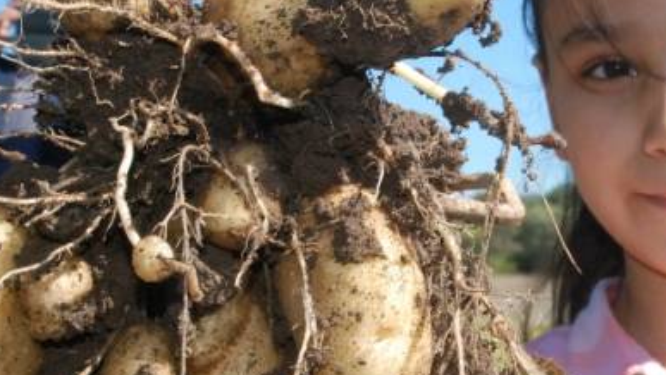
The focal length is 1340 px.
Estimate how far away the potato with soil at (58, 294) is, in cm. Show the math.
Edges: (63, 257), (62, 342)
True size ~ 3.2 cm
Size in pixels = sqrt((63 - 62)**2 + (342 - 257)**2) = 85 px
Distance = focal length * true size / size in pixels = 1340 * 3.2 / 85 = 50.4 cm
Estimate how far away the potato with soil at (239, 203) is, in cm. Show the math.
Edges: (241, 142), (241, 252)
True size ~ 4.1 cm
Size in pixels = 252 - 142 = 110 px
Distance = focal length * true size / size in pixels = 1340 * 4.1 / 110 = 49.9 cm
